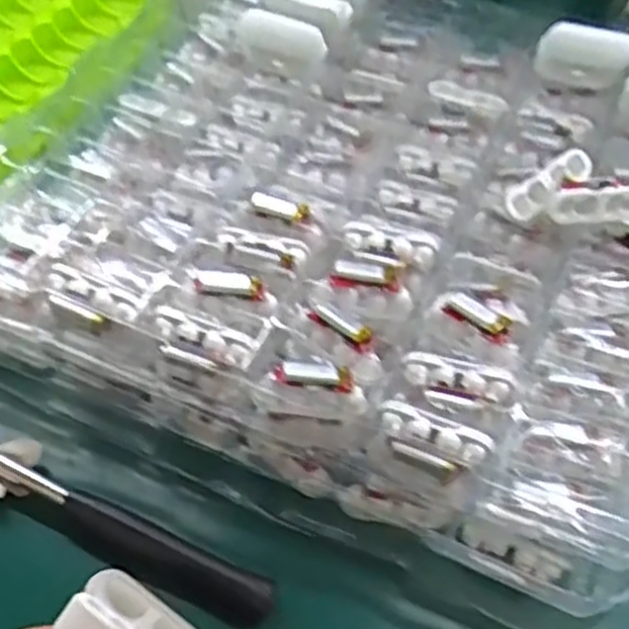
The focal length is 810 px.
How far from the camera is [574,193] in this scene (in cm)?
52.9

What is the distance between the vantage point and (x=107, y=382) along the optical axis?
492 millimetres

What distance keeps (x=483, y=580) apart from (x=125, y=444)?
22.9 centimetres

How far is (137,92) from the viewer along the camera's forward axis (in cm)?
63.6

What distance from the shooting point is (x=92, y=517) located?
45.2 centimetres

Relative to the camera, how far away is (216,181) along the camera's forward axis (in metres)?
0.603

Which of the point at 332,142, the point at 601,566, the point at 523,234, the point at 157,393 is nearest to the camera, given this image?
the point at 601,566

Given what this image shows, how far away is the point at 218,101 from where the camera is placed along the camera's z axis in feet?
2.153

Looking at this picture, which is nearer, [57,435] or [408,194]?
[57,435]

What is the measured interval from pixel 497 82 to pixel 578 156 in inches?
6.19

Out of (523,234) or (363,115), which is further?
(363,115)

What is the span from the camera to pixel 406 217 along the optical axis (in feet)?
1.956

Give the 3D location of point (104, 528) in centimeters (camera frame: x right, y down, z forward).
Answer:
(-12.1, 12.4, 44.9)

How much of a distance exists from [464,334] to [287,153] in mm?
203

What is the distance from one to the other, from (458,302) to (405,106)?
0.225 meters

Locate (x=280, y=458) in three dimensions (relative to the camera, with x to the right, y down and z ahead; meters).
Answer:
(-0.020, 0.085, 0.471)

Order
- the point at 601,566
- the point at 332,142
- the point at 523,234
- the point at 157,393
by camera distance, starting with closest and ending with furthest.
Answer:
the point at 601,566 → the point at 157,393 → the point at 523,234 → the point at 332,142

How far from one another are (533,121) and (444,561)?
35.8cm

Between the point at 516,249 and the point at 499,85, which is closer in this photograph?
the point at 516,249

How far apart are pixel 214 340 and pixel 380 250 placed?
0.433 feet

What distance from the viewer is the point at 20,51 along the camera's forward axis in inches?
28.48

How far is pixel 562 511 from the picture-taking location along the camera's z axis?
1.436 feet

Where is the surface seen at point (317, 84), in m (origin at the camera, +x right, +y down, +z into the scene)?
(-0.001, -0.176, 0.673)
